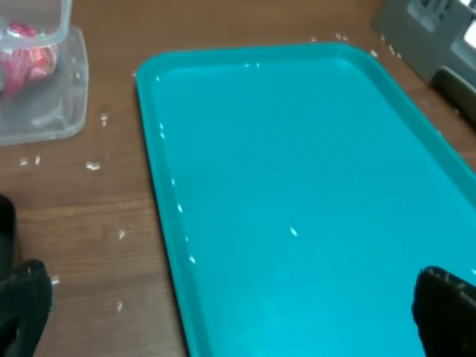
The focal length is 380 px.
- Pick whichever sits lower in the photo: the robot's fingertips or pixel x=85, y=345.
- pixel x=85, y=345
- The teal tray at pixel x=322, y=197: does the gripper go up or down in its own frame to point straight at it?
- down
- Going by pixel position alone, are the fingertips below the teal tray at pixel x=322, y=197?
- yes
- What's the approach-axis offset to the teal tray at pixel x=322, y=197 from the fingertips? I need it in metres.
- about 0.220 m
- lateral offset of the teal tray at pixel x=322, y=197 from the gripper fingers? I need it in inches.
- right 3.2 in
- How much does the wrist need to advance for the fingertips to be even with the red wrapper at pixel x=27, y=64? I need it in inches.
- about 9.2 in
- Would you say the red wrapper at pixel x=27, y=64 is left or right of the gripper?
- left
